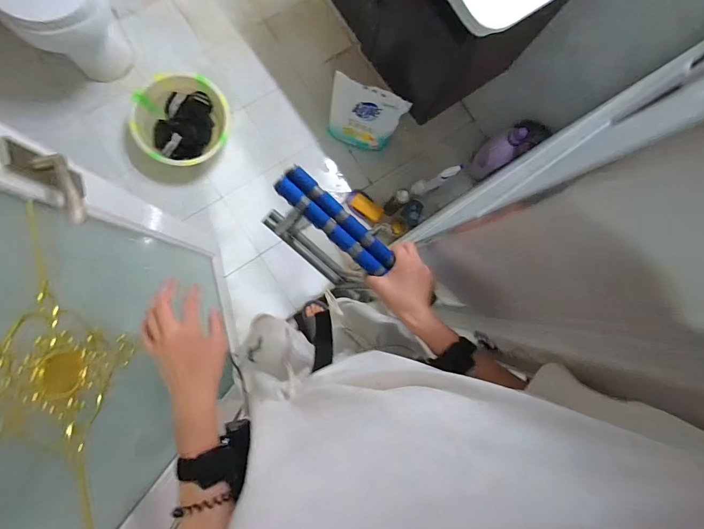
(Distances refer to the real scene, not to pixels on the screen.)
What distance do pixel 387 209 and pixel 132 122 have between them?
1123 mm

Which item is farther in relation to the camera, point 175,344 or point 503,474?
point 175,344

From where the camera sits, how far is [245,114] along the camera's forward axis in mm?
1484

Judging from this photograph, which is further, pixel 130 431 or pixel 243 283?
pixel 243 283

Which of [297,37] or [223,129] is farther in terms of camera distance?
[297,37]

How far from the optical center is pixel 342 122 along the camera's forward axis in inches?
57.05

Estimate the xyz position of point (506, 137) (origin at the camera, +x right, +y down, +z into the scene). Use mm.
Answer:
(599, -491, 1341)

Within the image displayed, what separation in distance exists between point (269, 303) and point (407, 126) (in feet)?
3.072

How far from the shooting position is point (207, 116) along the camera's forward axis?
1.470 meters

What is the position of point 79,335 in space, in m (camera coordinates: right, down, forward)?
(-0.415, 0.108, 0.528)

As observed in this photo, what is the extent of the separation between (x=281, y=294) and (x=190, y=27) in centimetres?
126.3

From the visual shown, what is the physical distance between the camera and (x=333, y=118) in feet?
4.728

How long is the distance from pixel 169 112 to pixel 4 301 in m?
1.093

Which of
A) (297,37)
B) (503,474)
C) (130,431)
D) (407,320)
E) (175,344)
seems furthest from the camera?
(297,37)

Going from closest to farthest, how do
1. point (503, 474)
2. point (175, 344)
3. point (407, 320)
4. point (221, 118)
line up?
point (503, 474) < point (175, 344) < point (407, 320) < point (221, 118)

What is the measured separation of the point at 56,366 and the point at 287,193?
15.45 inches

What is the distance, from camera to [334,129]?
151.3 cm

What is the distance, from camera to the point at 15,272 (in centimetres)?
64.2

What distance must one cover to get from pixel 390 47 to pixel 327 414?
1.193 meters

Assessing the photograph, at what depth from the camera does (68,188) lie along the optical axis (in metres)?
0.489

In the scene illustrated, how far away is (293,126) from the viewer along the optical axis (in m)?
1.519

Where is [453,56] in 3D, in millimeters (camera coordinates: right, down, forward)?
(277, -568, 948)

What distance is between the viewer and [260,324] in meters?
0.931
